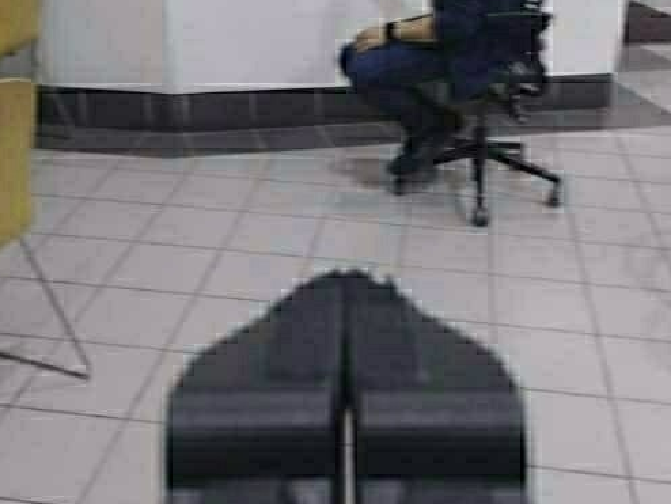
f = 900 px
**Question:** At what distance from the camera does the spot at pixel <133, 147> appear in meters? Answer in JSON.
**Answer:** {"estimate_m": 3.34}

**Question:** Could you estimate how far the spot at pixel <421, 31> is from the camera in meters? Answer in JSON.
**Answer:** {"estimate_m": 2.64}

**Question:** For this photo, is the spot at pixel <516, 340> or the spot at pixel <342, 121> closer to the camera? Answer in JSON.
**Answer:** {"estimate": "spot at pixel <516, 340>"}

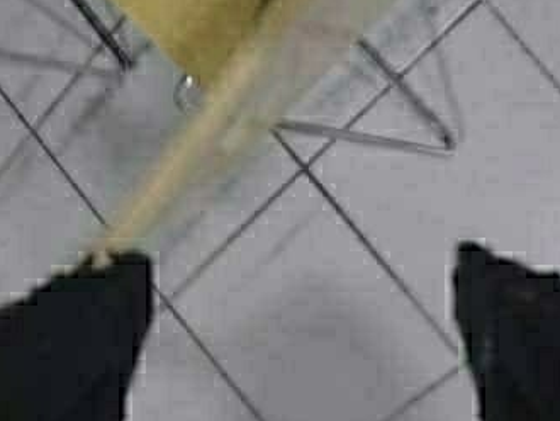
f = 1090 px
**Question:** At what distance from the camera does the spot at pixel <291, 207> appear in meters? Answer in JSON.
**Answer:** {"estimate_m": 1.24}

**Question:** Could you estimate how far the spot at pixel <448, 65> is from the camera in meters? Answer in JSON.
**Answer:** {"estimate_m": 1.11}

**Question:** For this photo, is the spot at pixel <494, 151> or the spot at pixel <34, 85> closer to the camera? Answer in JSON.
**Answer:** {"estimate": "spot at pixel <494, 151>"}

